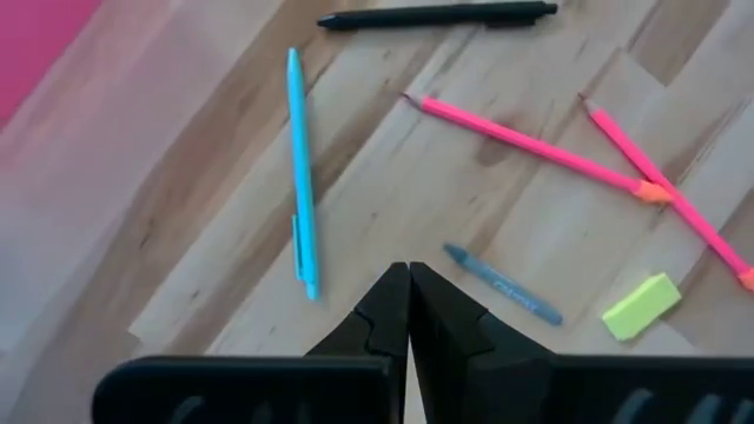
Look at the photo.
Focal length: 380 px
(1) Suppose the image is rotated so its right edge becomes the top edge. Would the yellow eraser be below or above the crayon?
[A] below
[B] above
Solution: [B] above
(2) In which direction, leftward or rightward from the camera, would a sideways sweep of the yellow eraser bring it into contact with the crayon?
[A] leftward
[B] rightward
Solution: [A] leftward
